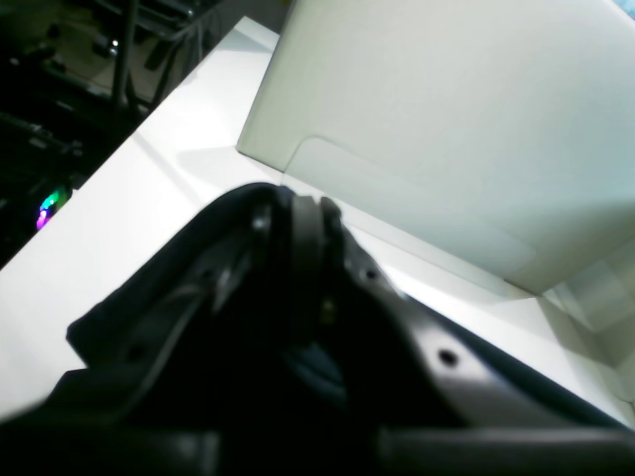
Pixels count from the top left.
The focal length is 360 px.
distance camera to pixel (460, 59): 535 millimeters
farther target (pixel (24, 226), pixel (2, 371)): pixel (24, 226)
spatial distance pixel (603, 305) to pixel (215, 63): 1094 millimeters
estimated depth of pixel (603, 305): 852 millimeters
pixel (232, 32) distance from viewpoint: 1127 millimeters
